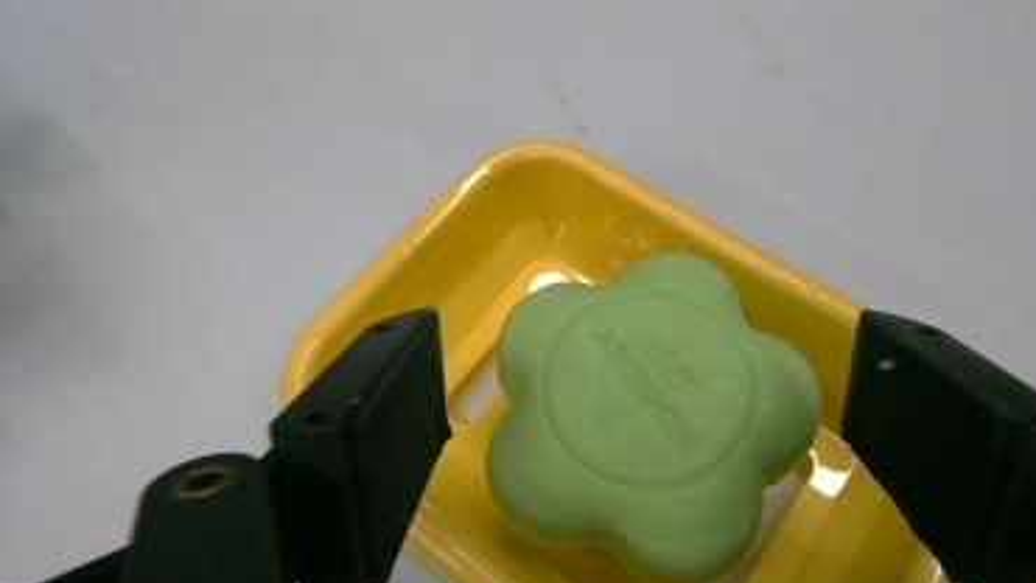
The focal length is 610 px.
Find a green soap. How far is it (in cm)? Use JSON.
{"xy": [662, 419], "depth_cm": 10.9}
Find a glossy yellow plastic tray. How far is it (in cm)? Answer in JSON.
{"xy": [547, 220], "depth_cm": 16.3}
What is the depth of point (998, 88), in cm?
20.2
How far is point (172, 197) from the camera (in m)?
0.195
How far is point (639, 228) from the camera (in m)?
0.148
